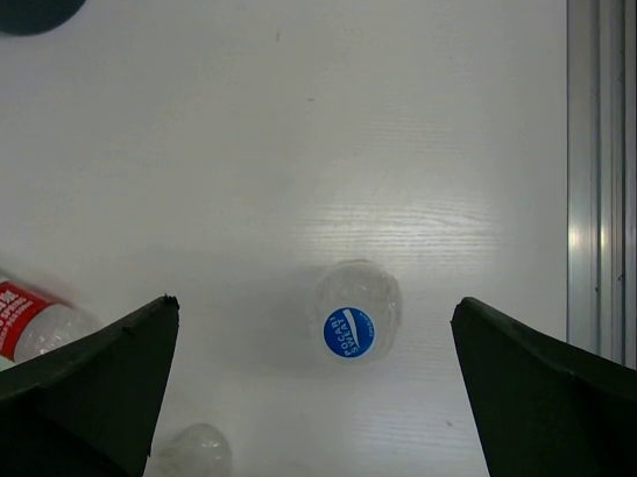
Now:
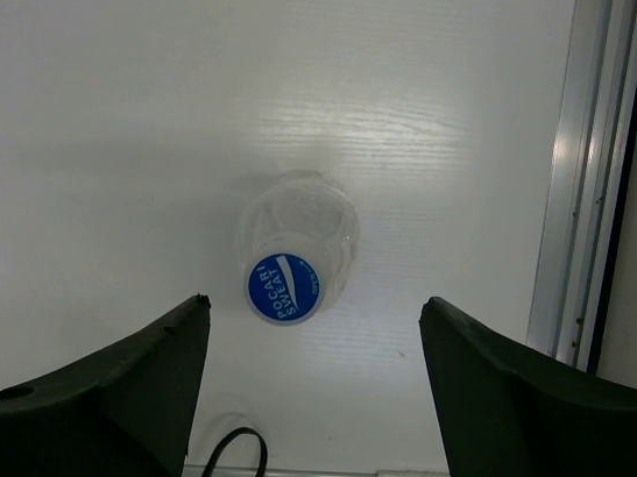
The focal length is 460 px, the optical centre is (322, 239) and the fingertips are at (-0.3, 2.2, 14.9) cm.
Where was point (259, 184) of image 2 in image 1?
[319, 272]
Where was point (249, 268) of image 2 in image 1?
[323, 321]
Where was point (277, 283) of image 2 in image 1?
[344, 329]
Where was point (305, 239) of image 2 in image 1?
[362, 300]
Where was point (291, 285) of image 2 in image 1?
[354, 330]
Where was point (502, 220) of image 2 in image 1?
[529, 295]
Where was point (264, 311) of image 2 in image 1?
[335, 350]
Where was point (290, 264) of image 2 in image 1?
[353, 315]
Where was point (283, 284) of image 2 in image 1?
[348, 329]
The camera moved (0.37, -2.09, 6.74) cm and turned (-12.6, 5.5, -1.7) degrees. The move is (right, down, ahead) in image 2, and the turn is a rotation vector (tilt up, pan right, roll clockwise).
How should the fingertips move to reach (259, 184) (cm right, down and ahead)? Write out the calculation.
Same point in image 1: (319, 272)
Lens distortion: small, but the parallax is too slight for a reliable depth
Depth ≈ 35.7 cm
Right of the camera = (x - centre x) × depth / focal length = (259 - 322) × 35.7 / 460 = -4.9 cm
Down from the camera = (y - centre y) × depth / focal length = (184 - 239) × 35.7 / 460 = -4.3 cm
From the fingertips = (right, down, depth) - fingertips = (-4.9, -4.3, 35.7) - (-0.3, 2.2, 14.9) = (-4.6, -6.5, 20.8) cm
Between the fingers? no
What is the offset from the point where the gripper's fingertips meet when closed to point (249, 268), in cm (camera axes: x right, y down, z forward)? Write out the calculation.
Same point in image 1: (323, 321)
Lens distortion: small
Corrected for the turn = (323, 321) rotated by (12.6, -5.5, 1.7) degrees = (278, 218)
Disparity in y = 218 - 268 = -50 px
Pixels from centre = 218 - 239 = -21 px
Depth = (focal length × move down - pixels from centre × move ahead) / disparity = (460 × (-2.09) - (-21) × 6.74) / (-50) = (-961.4 - (-141.54)) / (-50) = -819.86 / (-50) = 16.4 cm
Right of the camera = (x - centre x) × depth / focal length = (249 - 322) × 16.4 / 460 = -2.6 cm
Down from the camera = (y - centre y) × depth / focal length = (268 - 239) × 16.4 / 460 = 1.0 cm
From the fingertips = (right, down, depth) - fingertips = (-2.6, 1.0, 16.4) - (-0.3, 2.2, 14.9) = (-2.3, -1.2, 1.5) cm
Between the fingers? no
